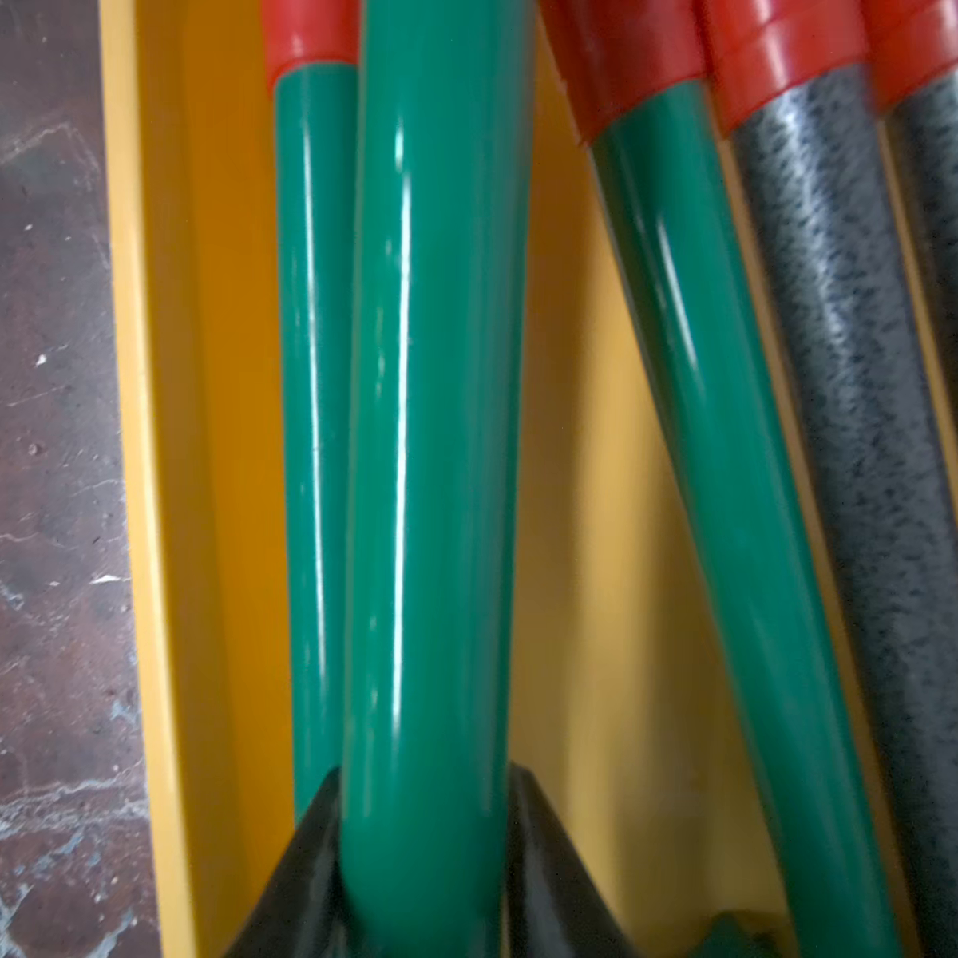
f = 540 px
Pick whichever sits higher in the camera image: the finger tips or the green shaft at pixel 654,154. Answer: The green shaft at pixel 654,154 is higher in the camera image.
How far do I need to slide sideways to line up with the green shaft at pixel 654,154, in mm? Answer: Should be 40 millimetres to the right.
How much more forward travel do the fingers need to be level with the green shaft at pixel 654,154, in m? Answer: 0.049 metres more.
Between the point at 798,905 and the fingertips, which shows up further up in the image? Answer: The fingertips are further up in the image.
